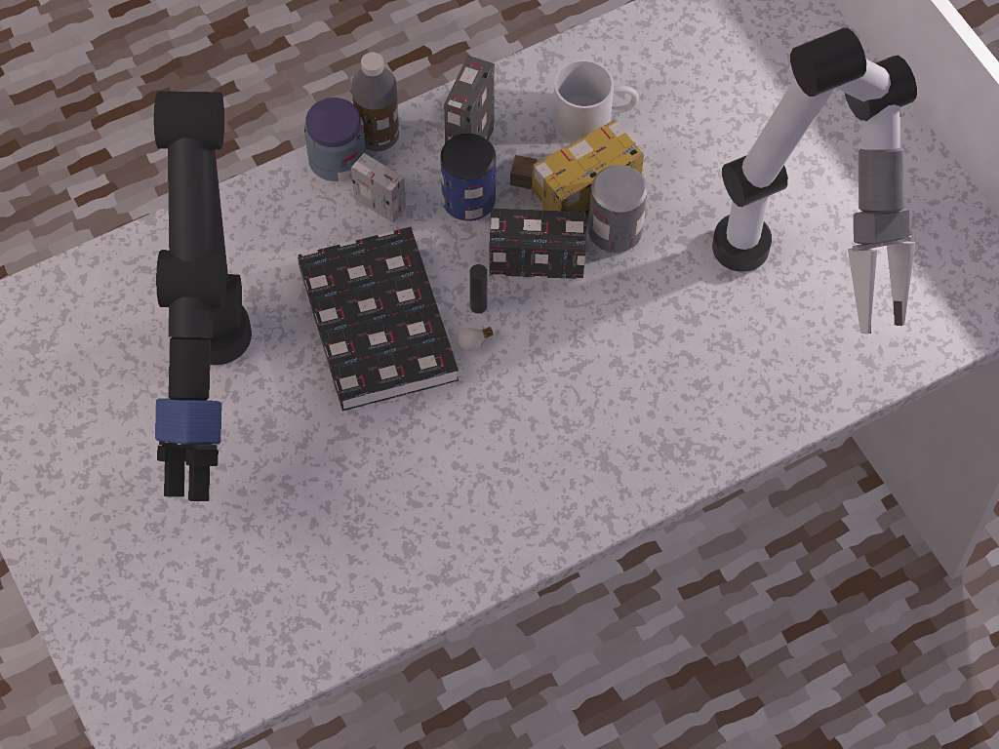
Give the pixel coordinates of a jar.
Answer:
(334,138)

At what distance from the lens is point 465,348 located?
2865 millimetres

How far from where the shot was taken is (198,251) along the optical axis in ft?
8.498

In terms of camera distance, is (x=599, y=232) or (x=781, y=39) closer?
(x=599, y=232)

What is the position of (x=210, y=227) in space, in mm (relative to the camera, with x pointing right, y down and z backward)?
(-345, -175, -2600)

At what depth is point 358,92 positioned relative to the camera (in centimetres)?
293.0

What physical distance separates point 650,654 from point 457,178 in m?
1.080

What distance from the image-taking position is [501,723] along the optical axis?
140.51 inches

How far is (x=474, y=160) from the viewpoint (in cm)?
289.4

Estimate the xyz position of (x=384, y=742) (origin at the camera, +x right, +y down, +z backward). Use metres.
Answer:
(-0.187, 0.600, -3.552)

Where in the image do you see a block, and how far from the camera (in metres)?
(522,172), 2.981 metres

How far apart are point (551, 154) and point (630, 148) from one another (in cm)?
10.7

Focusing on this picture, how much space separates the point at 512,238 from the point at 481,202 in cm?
9.1

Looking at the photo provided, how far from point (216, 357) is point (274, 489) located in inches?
7.80

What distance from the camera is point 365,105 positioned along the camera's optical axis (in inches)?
115.78

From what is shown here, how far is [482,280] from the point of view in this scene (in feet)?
9.303

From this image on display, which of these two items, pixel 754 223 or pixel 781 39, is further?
pixel 781 39

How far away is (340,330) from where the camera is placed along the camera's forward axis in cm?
286.3

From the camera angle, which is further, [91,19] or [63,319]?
[91,19]
